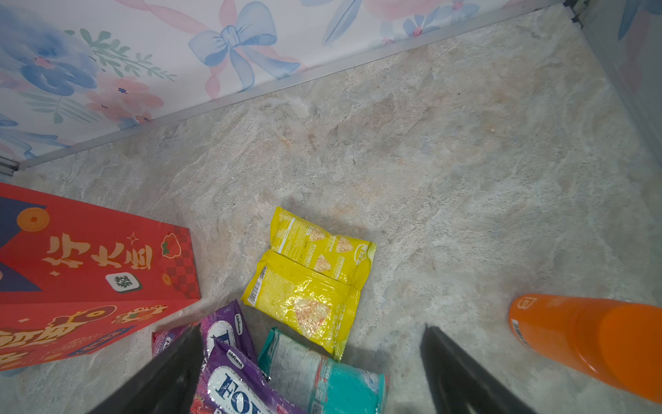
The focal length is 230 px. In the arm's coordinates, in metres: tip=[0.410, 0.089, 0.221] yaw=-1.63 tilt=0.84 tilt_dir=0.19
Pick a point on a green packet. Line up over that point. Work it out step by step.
Green packet: at (327, 387)
Spot straight below the gripper: (354, 309)
Offset right in the image ≈ -0.031 m
Offset up in the image ≈ -0.070 m
Image right, in the arm's axes = (cos(yaw), sin(yaw)) = (cos(-1.63), sin(-1.63)) = (-0.059, -0.998)
Image up, in the arm's axes = (-sin(yaw), cos(yaw)) = (0.998, -0.059)
Move = offset right * image right + offset up * image up = -0.031 * (-0.059, -0.998) + (-0.070) * (0.998, -0.059) = (-0.068, 0.035) m
Target = tip + move = (0.410, 0.089) + (-0.068, 0.035) = (0.342, 0.124) m
Distance to move = sqrt((-0.068)^2 + 0.035^2) = 0.076 m
Lined up to begin with (within 0.02 m)? 0.076 >= 0.02, so no
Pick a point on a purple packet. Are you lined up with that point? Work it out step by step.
Purple packet: at (240, 393)
Spot straight below the gripper: (354, 309)
Offset right in the image ≈ -0.119 m
Offset up in the image ≈ -0.074 m
Image right, in the arm's axes = (cos(yaw), sin(yaw)) = (cos(-1.63), sin(-1.63)) = (-0.059, -0.998)
Image up, in the arm's axes = (-sin(yaw), cos(yaw)) = (0.998, -0.059)
Move = offset right * image right + offset up * image up = -0.119 * (-0.059, -0.998) + (-0.074) * (0.998, -0.059) = (-0.067, 0.123) m
Target = tip + move = (0.410, 0.089) + (-0.067, 0.123) = (0.343, 0.212) m
Distance to move = sqrt((-0.067)^2 + 0.123^2) = 0.140 m
Lined up (within 0.02 m)? 0.140 >= 0.02, so no
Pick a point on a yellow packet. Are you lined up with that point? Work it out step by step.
Yellow packet: at (309, 301)
Spot straight below the gripper: (354, 309)
Offset right in the image ≈ -0.051 m
Offset up in the image ≈ 0.010 m
Image right, in the arm's axes = (cos(yaw), sin(yaw)) = (cos(-1.63), sin(-1.63)) = (-0.059, -0.998)
Image up, in the arm's axes = (-sin(yaw), cos(yaw)) = (0.998, -0.059)
Move = offset right * image right + offset up * image up = -0.051 * (-0.059, -0.998) + 0.010 * (0.998, -0.059) = (0.013, 0.050) m
Target = tip + move = (0.410, 0.089) + (0.013, 0.050) = (0.423, 0.139) m
Distance to move = sqrt(0.013^2 + 0.050^2) = 0.052 m
Lined up (within 0.02 m)? 0.052 >= 0.02, so no
